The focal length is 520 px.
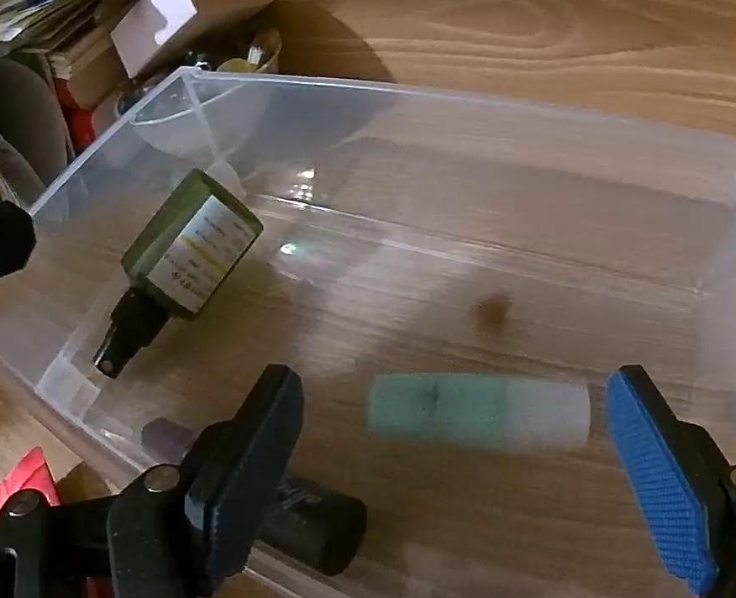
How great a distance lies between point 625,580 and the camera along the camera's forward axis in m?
0.130

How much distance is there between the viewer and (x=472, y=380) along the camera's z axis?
18.6 centimetres

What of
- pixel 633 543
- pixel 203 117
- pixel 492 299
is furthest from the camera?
pixel 203 117

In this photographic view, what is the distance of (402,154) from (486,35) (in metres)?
0.108

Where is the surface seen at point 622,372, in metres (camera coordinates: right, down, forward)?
(0.054, 0.017, 0.100)

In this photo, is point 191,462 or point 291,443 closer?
point 191,462

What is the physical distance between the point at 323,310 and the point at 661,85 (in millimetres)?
208

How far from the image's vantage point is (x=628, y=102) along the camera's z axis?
24.1cm

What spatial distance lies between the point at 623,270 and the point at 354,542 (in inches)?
5.86

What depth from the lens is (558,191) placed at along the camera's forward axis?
0.593 ft

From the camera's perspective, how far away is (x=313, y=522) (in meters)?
0.138

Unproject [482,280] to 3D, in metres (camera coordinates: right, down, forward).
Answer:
(0.047, -0.007, 0.211)

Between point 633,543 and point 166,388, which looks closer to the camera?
point 633,543

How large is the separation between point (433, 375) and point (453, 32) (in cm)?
18.8

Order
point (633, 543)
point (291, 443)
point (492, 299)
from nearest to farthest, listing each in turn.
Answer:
1. point (291, 443)
2. point (633, 543)
3. point (492, 299)

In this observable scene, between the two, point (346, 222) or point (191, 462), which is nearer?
point (191, 462)

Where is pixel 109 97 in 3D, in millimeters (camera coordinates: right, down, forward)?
(-169, -120, 282)

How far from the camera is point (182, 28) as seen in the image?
0.775 feet

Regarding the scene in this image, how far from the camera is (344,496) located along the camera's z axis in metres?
0.151

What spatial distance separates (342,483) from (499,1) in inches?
9.35

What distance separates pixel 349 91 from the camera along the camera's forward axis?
0.612ft

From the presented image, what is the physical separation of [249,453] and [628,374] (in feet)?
0.257

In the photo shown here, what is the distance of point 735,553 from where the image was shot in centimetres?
5.3
